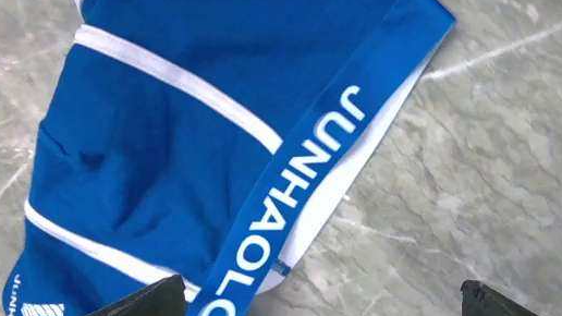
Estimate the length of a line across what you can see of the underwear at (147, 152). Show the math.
Physical size ≈ 15.4 cm
Edge pixels: (39, 129), (343, 194)
Size in the image = √((343 - 39)² + (194 - 129)²) = 311 px
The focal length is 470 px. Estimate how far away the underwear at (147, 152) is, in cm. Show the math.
Depth = focal length × physical size / size in the image = 470 × 15.4 / 311 = 23.3 cm
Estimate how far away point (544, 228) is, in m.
0.265
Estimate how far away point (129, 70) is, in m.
0.217
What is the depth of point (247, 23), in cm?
23.8
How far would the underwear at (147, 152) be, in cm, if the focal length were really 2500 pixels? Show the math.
Depth = focal length × physical size / size in the image = 2500 × 15.4 / 311 = 123.8 cm
